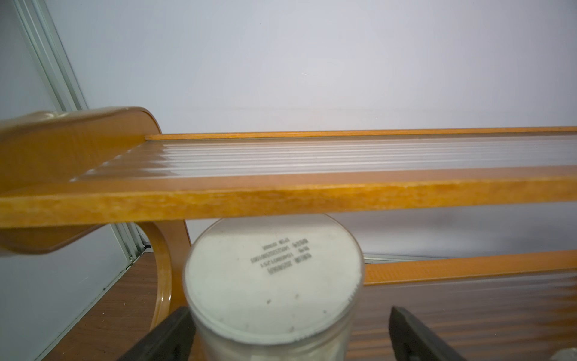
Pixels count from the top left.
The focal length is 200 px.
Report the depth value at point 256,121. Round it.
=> Approximately 36 centimetres.
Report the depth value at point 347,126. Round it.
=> Approximately 35 centimetres.
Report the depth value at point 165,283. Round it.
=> Approximately 15 centimetres.
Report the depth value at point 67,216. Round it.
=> Approximately 6 centimetres.
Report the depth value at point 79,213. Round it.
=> Approximately 6 centimetres.
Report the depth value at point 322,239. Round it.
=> Approximately 11 centimetres.
